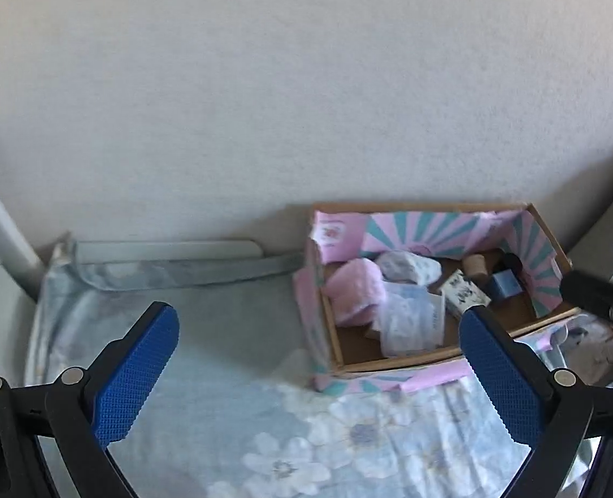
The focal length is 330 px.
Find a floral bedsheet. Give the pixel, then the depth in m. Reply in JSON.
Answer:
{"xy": [297, 465], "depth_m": 0.301}

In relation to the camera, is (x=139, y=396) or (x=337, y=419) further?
(x=337, y=419)

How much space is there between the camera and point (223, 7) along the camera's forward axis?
0.18 meters

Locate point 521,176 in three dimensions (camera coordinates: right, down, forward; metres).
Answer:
(0.302, -0.099, 0.391)

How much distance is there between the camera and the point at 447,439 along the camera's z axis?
0.33 metres

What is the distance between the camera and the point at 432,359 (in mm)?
269

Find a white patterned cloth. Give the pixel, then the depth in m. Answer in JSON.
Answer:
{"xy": [408, 266], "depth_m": 0.394}

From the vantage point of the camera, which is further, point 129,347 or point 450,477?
point 450,477

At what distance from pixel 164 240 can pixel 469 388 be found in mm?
414

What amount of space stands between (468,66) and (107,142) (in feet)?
1.14

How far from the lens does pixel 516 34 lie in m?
0.24

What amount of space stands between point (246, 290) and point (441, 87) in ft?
1.09

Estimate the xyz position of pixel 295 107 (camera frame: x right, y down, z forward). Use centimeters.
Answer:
(-1.0, -12.1, 26.9)

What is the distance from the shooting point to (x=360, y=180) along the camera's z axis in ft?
1.19

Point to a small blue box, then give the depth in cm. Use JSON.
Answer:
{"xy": [505, 283], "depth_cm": 39.4}

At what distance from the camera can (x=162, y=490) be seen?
0.26 metres

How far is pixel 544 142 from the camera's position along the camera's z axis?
34.8 centimetres

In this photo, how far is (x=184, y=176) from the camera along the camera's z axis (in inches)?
11.22

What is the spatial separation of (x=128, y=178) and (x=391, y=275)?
31.6 centimetres

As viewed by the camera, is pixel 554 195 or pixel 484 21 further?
pixel 554 195
